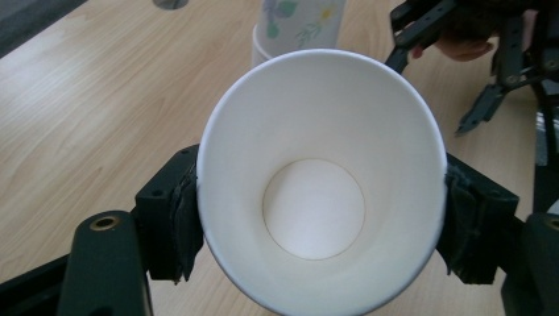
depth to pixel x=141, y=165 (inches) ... 11.1
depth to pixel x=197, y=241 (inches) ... 3.3
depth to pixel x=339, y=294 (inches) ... 3.2
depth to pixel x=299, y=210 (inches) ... 5.3
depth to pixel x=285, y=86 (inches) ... 3.8
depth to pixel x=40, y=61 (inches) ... 12.9
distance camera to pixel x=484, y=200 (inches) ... 2.7
